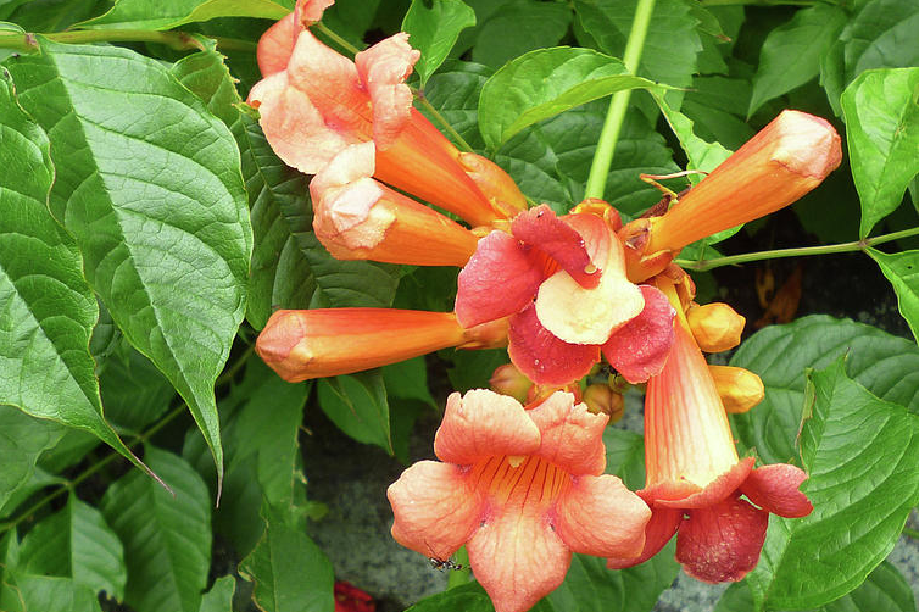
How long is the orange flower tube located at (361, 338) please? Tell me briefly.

Somewhere around 54 millimeters.

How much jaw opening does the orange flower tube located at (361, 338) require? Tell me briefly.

About 13 millimeters, judging by the image.

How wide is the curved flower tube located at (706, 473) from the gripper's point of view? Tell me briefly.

The curved flower tube located at (706, 473): about 35 millimeters.

